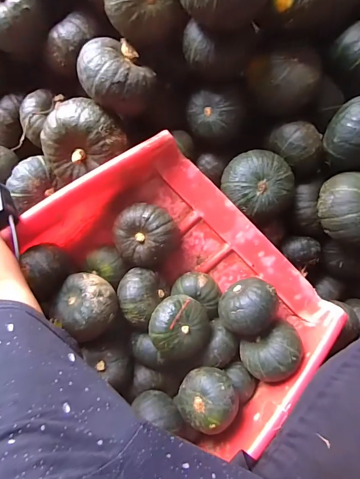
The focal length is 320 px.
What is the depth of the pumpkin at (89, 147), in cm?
48.7
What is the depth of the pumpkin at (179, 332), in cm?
47.6
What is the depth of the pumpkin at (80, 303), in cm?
47.8
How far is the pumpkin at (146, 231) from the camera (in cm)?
51.4
